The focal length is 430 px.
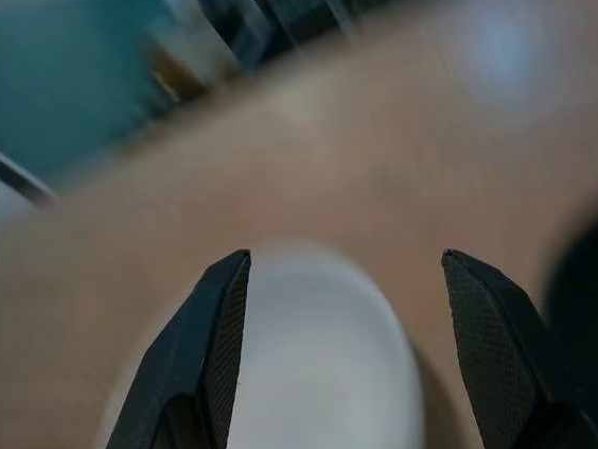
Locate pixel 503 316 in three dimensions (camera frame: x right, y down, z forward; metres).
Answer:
(0.036, 0.016, 0.075)

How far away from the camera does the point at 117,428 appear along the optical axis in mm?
64

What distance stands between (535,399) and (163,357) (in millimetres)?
58

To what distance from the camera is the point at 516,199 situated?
0.213 meters

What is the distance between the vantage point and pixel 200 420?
0.068 m

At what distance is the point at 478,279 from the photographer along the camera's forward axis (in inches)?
3.38

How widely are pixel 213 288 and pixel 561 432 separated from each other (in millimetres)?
62

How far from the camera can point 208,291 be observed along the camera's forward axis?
85mm

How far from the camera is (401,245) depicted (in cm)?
23.5

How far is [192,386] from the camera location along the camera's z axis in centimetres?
6.4

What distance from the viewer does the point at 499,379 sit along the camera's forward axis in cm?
7.6

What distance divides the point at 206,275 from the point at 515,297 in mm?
62

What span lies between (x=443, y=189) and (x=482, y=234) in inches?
1.65

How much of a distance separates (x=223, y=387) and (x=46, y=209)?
877mm

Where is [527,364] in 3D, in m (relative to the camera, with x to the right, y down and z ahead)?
(0.036, 0.022, 0.068)

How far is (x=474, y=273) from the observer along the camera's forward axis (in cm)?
8.9

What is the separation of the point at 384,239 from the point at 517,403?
176mm

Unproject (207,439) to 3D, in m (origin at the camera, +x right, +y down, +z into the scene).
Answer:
(-0.015, 0.035, 0.071)
